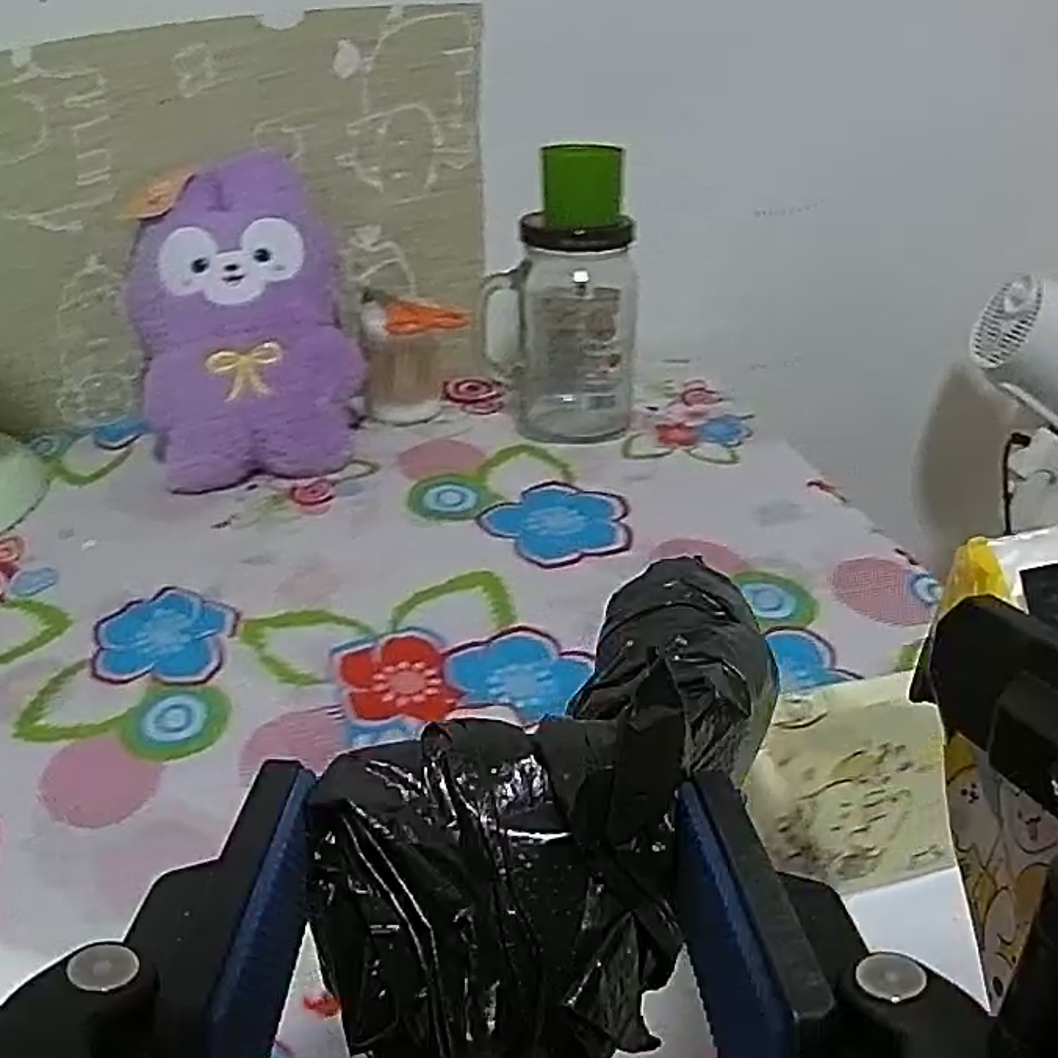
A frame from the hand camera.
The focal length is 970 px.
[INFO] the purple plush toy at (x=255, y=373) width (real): 13 cm
